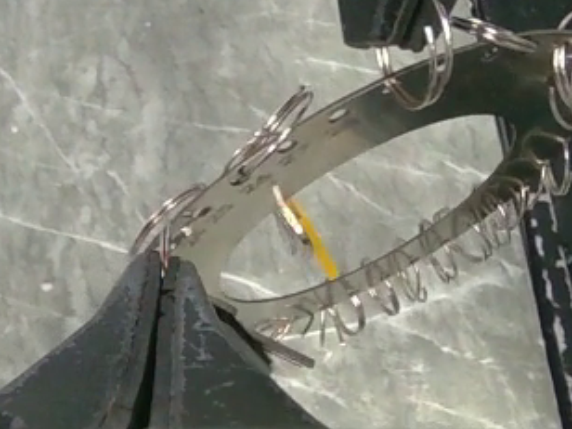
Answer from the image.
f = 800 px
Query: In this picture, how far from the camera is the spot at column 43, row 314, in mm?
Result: Roughly 381 millimetres from the viewpoint.
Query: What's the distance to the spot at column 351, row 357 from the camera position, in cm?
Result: Close to 35.4 centimetres.
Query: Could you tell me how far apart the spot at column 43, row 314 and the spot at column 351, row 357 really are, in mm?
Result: Estimated: 148 millimetres.
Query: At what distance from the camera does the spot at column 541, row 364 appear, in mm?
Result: About 344 millimetres.
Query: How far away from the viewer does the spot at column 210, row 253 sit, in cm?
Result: The depth is 15.6 centimetres.
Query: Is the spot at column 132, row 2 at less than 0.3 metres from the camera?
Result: No
